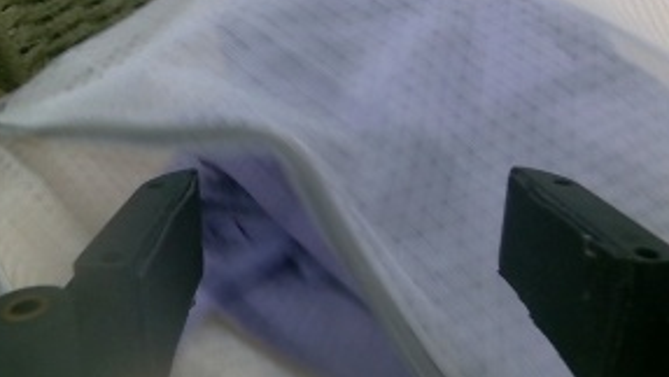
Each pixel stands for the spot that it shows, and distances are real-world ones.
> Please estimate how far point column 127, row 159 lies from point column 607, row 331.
It comes to 193 millimeters.
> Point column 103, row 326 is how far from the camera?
Around 66 millimeters.
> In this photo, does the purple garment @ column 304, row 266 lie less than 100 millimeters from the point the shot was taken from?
no
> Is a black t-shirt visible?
no
